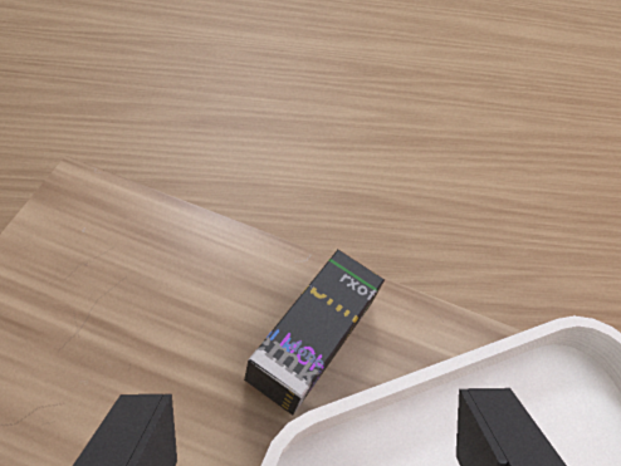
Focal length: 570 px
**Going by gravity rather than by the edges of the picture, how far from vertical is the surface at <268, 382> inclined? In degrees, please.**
approximately 1 degree

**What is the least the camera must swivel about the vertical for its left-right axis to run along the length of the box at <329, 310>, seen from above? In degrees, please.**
approximately 56 degrees

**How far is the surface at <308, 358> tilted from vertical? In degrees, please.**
approximately 90 degrees

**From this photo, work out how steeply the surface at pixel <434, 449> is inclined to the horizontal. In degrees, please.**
approximately 0 degrees

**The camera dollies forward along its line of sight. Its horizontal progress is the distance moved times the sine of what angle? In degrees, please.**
approximately 36 degrees

